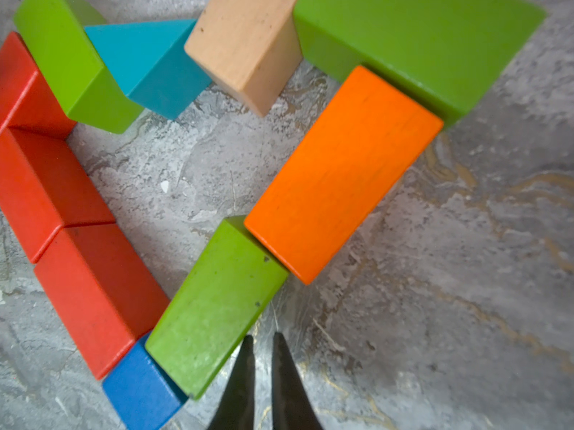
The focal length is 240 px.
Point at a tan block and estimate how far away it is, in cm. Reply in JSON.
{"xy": [242, 44], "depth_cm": 8.4}
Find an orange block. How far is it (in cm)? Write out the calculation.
Location: (372, 131)
Edges: (301, 143), (376, 204)
Apparent size = √((376 − 301)² + (204 − 143)²) = 97 px
Real size ≈ 3.0 cm
Distance = focal length × real size / apparent size = 240 × 3.0 / 97 = 7.4 cm
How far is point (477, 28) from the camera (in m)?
0.064
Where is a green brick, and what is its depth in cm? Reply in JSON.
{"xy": [439, 45], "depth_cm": 6.7}
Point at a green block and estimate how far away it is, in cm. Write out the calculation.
Location: (237, 275)
Edges: (166, 371), (259, 243)
Apparent size = √((259 − 166)² + (371 − 243)²) = 158 px
Real size ≈ 6.1 cm
Distance = focal length × real size / apparent size = 240 × 6.1 / 158 = 9.3 cm
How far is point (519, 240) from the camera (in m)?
0.086
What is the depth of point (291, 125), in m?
0.108
